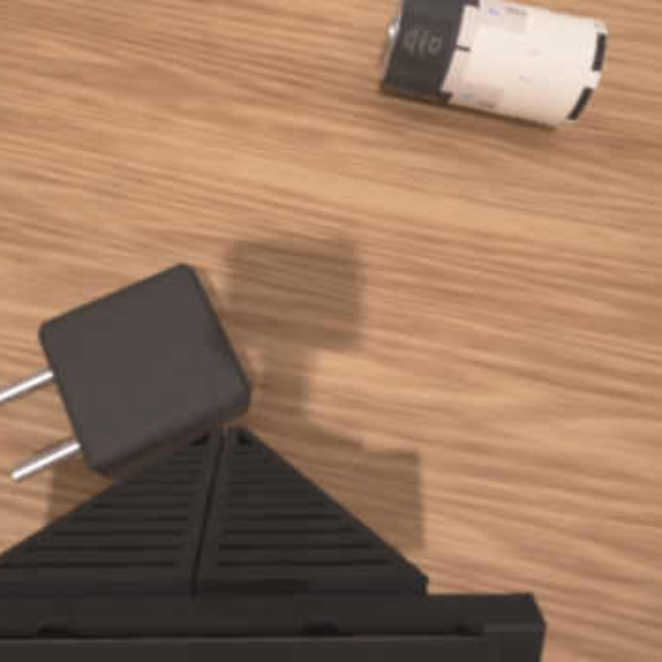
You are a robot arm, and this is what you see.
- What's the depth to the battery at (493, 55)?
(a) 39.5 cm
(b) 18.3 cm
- b
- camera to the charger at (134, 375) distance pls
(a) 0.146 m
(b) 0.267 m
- a
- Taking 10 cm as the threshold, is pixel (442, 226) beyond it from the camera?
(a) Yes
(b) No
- a
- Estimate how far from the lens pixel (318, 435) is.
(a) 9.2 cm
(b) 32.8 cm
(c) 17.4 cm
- c
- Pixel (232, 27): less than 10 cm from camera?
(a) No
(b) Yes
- a
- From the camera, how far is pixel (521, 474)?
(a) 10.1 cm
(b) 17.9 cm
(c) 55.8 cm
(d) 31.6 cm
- b
